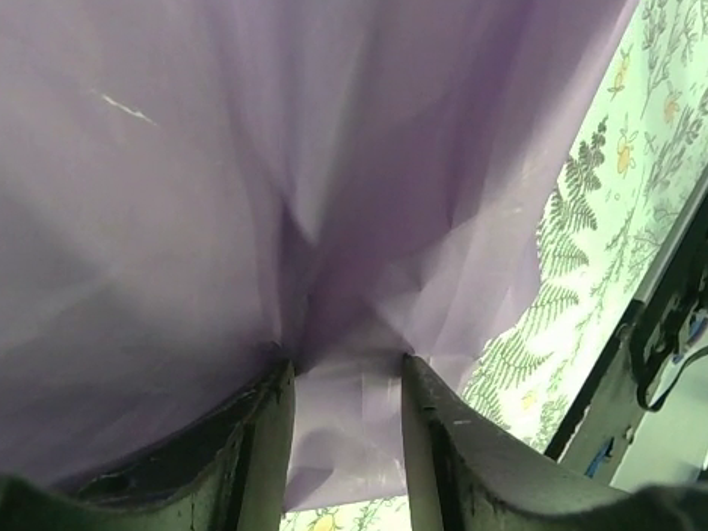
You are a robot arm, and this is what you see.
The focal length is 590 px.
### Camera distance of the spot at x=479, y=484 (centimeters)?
7.1 centimeters

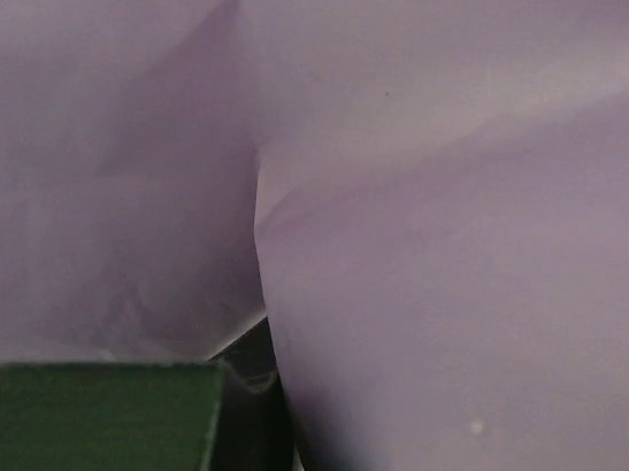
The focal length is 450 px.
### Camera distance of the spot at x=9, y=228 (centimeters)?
13.3 centimeters

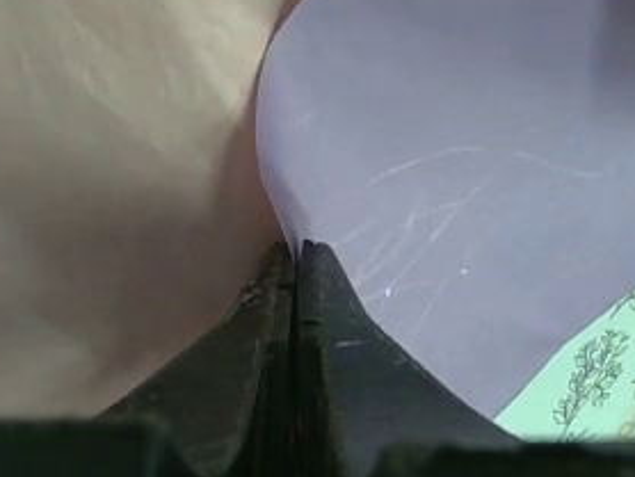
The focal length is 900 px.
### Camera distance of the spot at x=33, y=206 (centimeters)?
12.6 centimeters

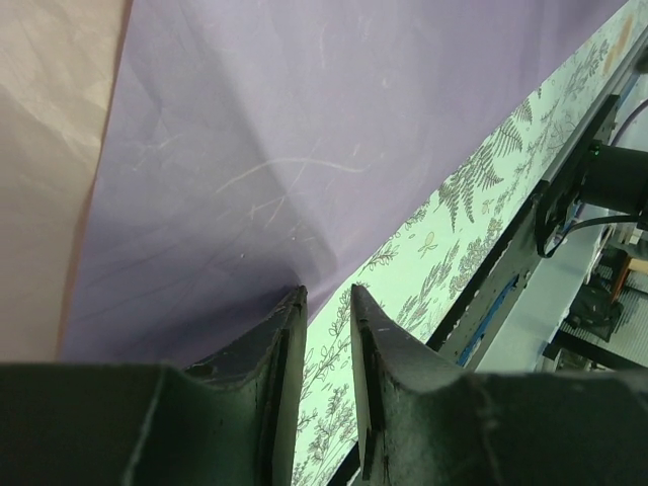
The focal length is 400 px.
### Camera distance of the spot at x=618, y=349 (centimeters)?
367.6 centimeters

